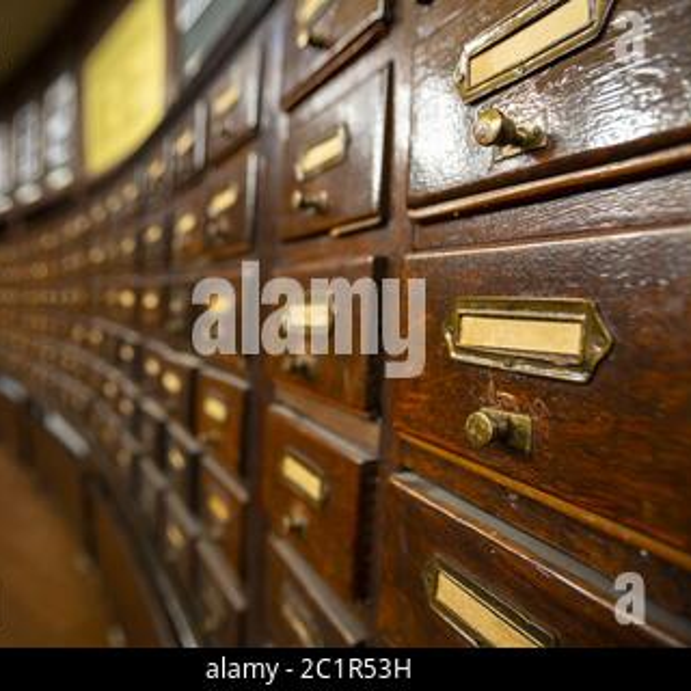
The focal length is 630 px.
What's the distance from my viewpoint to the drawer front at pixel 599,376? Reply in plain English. I'd say 10.0 inches.
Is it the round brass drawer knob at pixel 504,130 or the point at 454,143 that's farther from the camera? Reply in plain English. That's the point at 454,143.
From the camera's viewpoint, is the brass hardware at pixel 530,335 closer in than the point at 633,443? no
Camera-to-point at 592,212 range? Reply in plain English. Approximately 10.6 inches.
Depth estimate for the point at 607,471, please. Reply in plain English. It's 10.0 inches away.
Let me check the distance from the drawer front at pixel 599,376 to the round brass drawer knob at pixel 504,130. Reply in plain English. They're about 4.5 inches apart.
